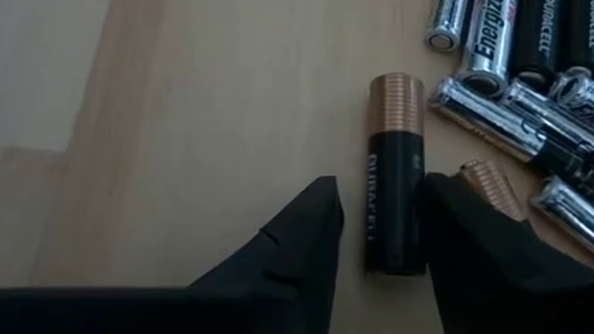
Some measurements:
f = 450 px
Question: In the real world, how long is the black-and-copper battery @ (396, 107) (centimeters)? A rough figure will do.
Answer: 5 centimeters

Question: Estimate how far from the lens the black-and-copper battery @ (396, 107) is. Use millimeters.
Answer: 110 millimeters

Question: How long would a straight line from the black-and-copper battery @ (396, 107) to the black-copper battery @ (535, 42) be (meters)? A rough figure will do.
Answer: 0.05 meters

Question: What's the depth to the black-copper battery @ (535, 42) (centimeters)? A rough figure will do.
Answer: 12 centimeters

